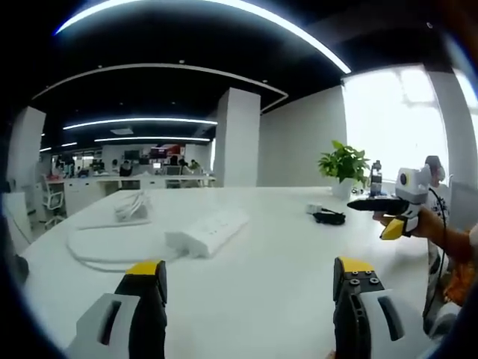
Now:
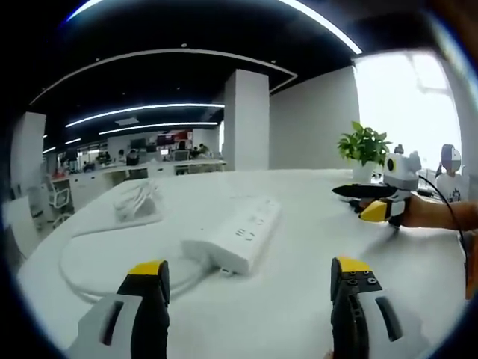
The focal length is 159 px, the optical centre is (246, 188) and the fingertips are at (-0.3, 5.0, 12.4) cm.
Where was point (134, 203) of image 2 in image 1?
[130, 208]
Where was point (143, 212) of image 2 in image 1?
[137, 215]
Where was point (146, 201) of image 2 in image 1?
[140, 207]
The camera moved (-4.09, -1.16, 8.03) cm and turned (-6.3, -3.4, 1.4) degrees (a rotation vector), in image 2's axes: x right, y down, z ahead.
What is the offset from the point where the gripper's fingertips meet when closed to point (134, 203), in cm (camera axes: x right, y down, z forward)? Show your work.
Match in image 1: (130, 208)
Lens distortion: too large to triangulate
Depth ~ 26.0 cm
Right of the camera ~ -22.6 cm
Down from the camera ~ 3.0 cm
From the fingertips = (right, down, depth) - fingertips = (-22.6, 3.0, 26.0) - (-0.3, 5.0, 12.4) = (-22.3, -2.0, 13.6) cm
Between the fingers? no
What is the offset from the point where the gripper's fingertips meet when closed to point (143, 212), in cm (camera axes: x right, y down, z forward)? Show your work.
Match in image 1: (137, 215)
Lens distortion: too large to triangulate
Depth ~ 28.0 cm
Right of the camera ~ -21.5 cm
Down from the camera ~ 4.9 cm
From the fingertips = (right, down, depth) - fingertips = (-21.5, 4.9, 28.0) - (-0.3, 5.0, 12.4) = (-21.2, -0.1, 15.6) cm
Between the fingers? no
